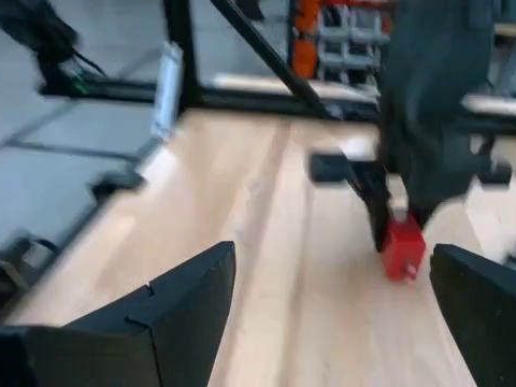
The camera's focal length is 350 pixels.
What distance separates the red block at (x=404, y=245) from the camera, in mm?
Maybe 307 millimetres.

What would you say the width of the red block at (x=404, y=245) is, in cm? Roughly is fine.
About 3 centimetres.

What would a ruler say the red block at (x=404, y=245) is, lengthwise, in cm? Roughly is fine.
Around 6 centimetres long.

